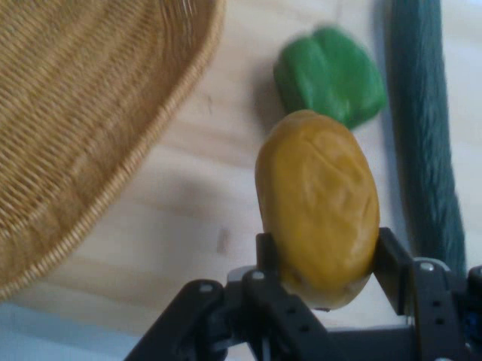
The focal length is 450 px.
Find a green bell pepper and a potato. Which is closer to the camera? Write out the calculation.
Green bell pepper: pixel (331, 75), depth ≈ 32.5 cm
Potato: pixel (320, 207), depth ≈ 16.6 cm
Depths: 16.6 < 32.5
Answer: potato
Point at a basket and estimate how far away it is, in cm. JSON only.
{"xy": [83, 121], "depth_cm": 34.0}
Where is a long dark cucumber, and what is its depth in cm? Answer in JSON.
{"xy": [425, 128], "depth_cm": 34.7}
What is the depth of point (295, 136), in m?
0.177
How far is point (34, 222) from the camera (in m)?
0.320
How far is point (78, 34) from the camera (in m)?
0.353
